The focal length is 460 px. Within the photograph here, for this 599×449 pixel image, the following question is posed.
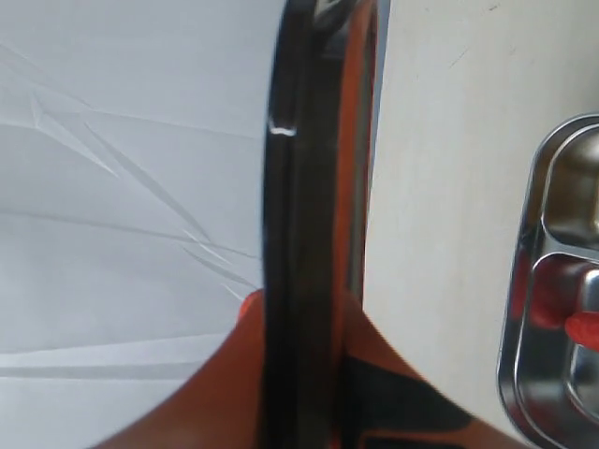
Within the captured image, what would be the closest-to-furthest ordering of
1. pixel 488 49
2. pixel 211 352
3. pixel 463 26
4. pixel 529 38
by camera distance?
pixel 529 38
pixel 488 49
pixel 463 26
pixel 211 352

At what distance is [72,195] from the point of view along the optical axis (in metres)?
0.512

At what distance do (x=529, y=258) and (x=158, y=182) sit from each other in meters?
0.405

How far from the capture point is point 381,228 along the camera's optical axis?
23.17 inches

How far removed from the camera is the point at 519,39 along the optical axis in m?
0.431

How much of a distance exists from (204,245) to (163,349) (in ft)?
0.439

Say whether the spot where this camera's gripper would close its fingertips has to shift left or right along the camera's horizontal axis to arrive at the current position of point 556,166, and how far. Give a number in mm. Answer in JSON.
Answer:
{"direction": "right", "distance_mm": 182}

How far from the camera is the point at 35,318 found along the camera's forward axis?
0.499 meters

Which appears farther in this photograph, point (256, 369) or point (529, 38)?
point (529, 38)

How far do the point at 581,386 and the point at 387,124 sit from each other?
0.367m

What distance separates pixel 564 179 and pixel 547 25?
0.157 meters

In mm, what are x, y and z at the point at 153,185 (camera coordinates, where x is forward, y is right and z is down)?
(552, -172, -21)

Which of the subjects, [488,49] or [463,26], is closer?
[488,49]

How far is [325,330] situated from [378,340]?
0.051 feet

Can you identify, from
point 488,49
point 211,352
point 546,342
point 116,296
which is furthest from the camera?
point 211,352

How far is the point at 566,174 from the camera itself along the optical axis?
33.4cm

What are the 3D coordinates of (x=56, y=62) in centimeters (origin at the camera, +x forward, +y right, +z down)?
(50.0, -25.9, -15.2)

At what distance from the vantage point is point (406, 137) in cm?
56.7

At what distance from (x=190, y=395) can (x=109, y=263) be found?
1.652 feet

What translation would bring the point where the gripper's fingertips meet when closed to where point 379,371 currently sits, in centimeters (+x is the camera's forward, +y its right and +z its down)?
(-4.1, 1.2, -0.3)

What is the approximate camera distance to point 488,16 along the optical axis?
47.2cm

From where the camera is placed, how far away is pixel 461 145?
1.576 ft

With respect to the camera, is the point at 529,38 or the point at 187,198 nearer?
the point at 529,38

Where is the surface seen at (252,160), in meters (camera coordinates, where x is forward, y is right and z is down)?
(0.609, -0.061, -0.057)

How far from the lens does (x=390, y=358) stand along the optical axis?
3.30 inches

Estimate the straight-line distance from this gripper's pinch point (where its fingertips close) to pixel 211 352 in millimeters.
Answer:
513

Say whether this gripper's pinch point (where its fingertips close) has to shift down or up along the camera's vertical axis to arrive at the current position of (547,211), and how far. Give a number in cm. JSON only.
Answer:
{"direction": "up", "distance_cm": 2.6}
